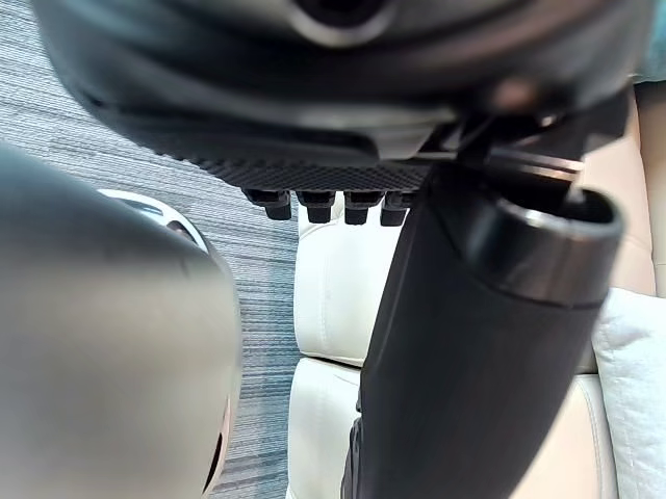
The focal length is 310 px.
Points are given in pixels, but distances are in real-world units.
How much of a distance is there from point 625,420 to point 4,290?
2.057ft

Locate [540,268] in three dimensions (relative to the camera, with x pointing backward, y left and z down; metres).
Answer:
(-0.046, -0.029, 0.000)

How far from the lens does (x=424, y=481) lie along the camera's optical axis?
0.215ft

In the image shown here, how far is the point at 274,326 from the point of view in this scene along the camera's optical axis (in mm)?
669

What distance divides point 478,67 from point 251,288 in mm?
653

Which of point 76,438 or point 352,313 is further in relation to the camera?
point 352,313

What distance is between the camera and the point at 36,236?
0.341ft

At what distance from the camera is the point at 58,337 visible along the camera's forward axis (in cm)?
11.8

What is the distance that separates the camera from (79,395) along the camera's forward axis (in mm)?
124

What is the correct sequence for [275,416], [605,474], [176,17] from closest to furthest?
[176,17]
[605,474]
[275,416]

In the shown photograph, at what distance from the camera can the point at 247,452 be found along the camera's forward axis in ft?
2.057

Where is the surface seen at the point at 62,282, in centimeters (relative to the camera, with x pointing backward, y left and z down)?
(-12.3, 11.3, 0.6)

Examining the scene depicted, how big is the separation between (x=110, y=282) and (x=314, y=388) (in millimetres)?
464

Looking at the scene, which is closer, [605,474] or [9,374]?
[9,374]

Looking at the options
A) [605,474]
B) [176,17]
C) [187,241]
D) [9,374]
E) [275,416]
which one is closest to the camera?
[176,17]

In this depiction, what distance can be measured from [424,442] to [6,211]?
0.145 m

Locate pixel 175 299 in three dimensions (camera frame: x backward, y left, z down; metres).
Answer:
(-0.133, 0.074, 0.014)

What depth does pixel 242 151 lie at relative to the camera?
0.186 feet

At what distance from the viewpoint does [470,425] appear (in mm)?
57

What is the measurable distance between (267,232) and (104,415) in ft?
1.851

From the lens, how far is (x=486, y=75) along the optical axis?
0.042 meters

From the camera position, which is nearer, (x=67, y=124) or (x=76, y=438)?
(x=76, y=438)

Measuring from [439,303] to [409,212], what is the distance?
0.061 ft
